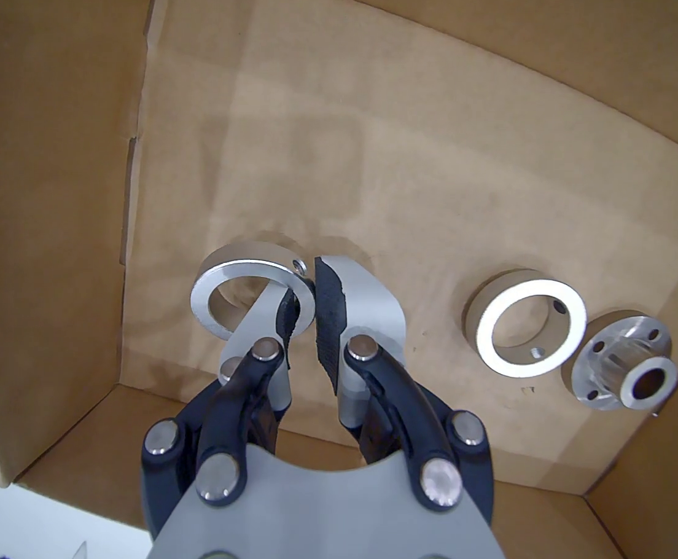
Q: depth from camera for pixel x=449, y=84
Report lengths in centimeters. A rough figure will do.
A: 11cm
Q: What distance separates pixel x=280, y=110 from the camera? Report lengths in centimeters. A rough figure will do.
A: 11cm
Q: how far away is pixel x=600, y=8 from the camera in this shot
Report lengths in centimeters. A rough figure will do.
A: 8cm
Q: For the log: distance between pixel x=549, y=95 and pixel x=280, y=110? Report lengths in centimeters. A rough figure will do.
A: 11cm
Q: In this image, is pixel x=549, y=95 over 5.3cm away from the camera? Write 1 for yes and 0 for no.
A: 1
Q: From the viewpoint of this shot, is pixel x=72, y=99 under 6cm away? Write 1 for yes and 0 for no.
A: 0
